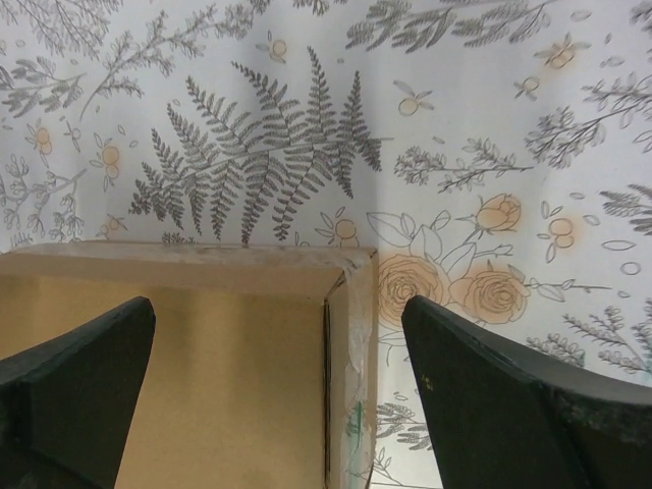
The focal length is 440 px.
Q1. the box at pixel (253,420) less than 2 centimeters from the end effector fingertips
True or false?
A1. false

